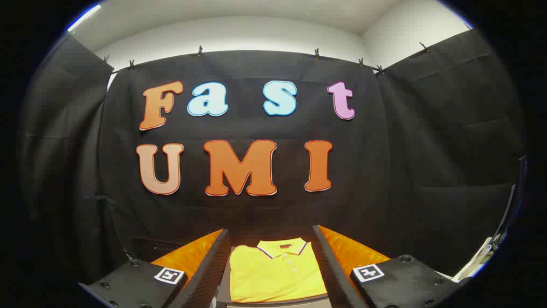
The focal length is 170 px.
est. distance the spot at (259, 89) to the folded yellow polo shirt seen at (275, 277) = 97.8 centimeters
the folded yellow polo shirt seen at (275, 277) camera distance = 36.0 centimeters
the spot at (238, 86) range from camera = 89.8 centimeters
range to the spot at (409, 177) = 85.0 centimeters
